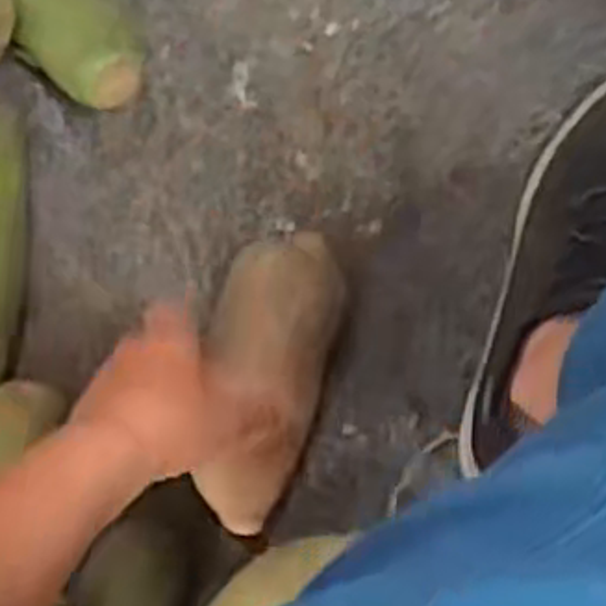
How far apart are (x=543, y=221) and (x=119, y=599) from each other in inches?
11.89

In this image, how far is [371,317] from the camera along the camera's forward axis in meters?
0.650

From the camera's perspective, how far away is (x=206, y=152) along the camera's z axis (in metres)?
0.670

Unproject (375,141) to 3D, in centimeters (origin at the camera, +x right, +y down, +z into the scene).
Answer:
(3.9, -8.8, 64.6)

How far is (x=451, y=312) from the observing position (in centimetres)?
64.9

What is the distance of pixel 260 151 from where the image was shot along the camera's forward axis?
2.179ft

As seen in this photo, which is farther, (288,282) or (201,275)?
(201,275)

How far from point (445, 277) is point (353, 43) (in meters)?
0.137

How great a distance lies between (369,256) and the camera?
0.643 m

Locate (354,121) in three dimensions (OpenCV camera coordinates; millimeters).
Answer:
(29, -99, 649)

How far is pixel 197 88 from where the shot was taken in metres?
0.666

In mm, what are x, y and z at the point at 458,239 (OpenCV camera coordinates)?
(85, -34, 642)

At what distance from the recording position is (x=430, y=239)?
641 mm

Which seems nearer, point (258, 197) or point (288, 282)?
point (288, 282)

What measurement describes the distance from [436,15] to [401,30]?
0.021 m

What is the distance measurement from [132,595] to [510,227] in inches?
11.27

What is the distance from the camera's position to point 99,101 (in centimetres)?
61.8

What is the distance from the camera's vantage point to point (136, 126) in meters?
0.670

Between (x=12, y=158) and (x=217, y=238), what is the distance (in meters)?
0.123

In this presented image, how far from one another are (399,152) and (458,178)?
0.035m
